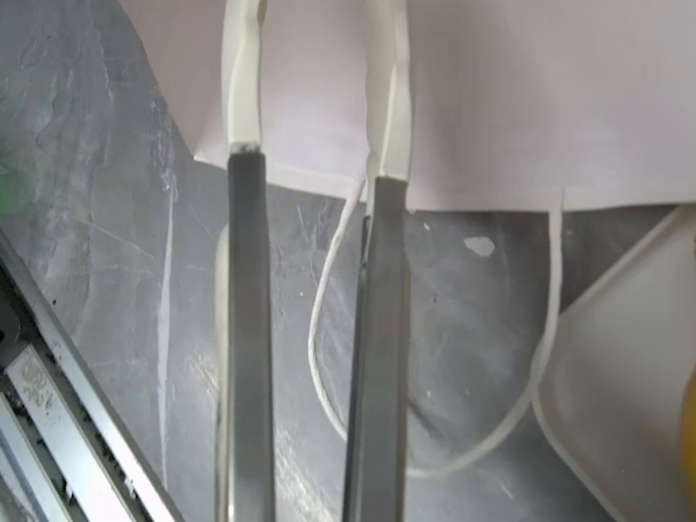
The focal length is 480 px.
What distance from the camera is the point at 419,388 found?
0.729 feet

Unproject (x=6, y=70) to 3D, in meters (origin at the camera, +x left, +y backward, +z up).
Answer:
(0.234, -0.317, 0.122)

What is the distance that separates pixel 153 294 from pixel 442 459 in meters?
0.169

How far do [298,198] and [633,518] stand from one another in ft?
0.638

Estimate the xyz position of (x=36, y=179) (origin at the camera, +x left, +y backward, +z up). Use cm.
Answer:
(19.7, -29.2, 4.9)

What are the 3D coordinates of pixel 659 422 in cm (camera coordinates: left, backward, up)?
(-12.2, -20.1, -6.1)

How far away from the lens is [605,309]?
0.213 metres

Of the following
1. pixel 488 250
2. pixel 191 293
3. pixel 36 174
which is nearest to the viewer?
pixel 488 250

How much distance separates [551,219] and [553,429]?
8.5cm

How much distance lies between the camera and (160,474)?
9.26 inches

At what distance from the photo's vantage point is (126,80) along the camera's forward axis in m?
0.295

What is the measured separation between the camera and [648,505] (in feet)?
0.638

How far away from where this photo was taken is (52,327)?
266 millimetres

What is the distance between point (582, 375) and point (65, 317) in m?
0.268

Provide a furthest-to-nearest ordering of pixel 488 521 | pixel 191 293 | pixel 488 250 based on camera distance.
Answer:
pixel 191 293
pixel 488 250
pixel 488 521

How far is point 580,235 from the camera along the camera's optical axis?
0.225 meters

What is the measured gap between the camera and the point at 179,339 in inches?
9.85

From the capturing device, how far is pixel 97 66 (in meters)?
0.302

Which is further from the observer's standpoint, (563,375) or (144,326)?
(144,326)

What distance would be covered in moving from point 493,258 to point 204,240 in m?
0.148

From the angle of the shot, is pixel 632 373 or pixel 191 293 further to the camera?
pixel 191 293

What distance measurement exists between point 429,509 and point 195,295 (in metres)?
0.151

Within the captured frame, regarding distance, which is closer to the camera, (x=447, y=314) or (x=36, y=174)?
(x=447, y=314)
